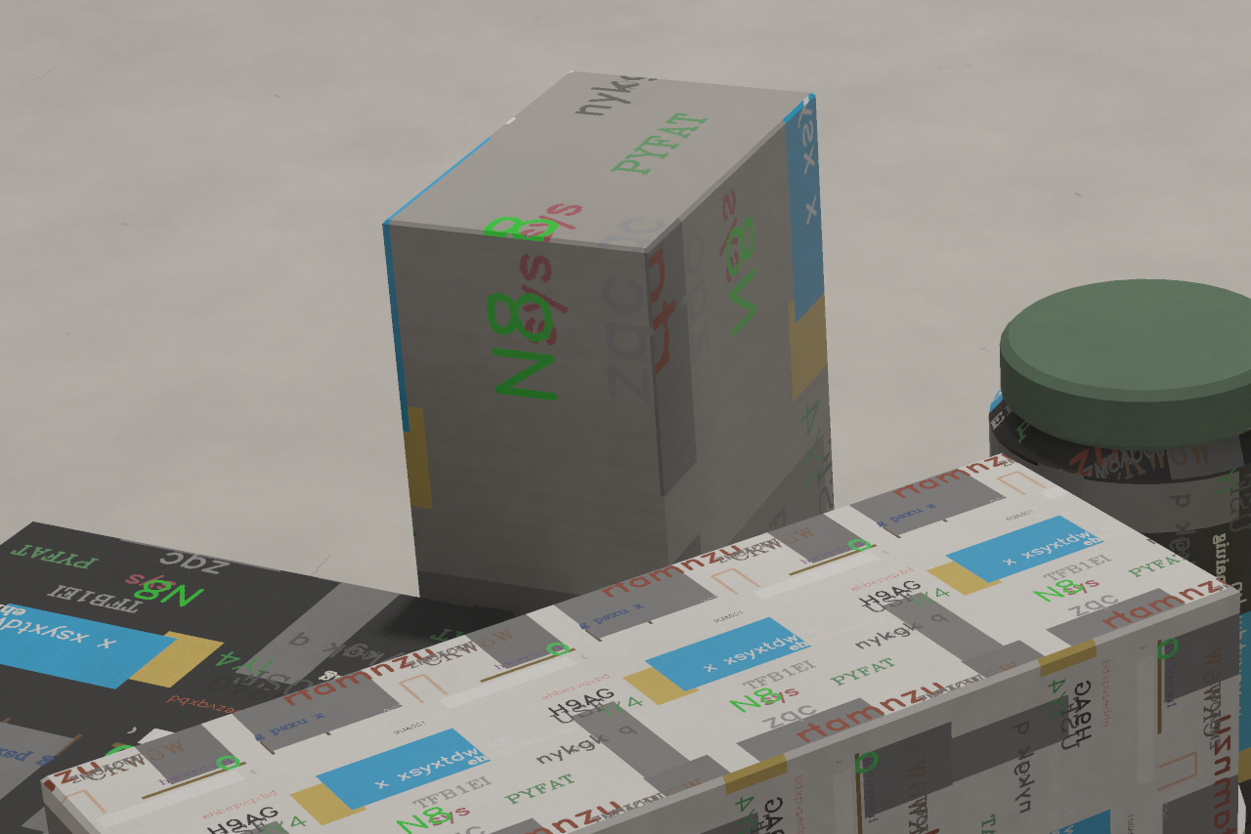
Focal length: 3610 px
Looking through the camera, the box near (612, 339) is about 77.4 centimeters away.
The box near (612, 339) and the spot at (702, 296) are 2.8 centimeters apart.
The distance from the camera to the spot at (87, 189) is 128.6 centimeters.
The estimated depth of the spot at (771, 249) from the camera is 82.7 centimeters.
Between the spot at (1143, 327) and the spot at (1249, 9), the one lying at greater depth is the spot at (1249, 9).
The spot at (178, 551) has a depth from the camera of 85.2 centimeters.
